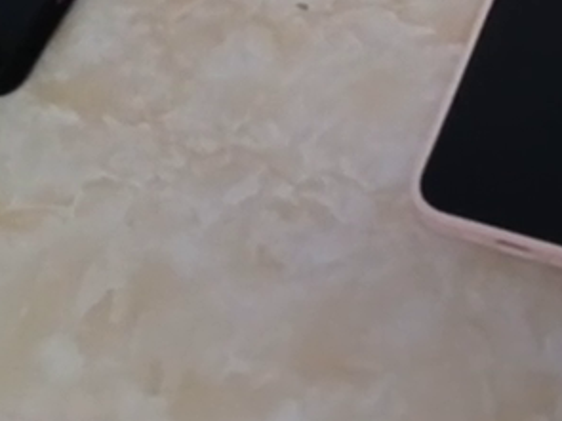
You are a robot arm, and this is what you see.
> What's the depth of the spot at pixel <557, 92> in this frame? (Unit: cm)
30.4 cm
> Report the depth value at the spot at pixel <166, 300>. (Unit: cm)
31.0 cm
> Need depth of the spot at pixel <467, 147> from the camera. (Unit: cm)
30.1 cm
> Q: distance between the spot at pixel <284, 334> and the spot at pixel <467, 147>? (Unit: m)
0.082 m
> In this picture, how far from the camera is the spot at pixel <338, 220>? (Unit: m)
0.312 m
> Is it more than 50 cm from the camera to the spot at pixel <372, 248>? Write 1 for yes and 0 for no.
0
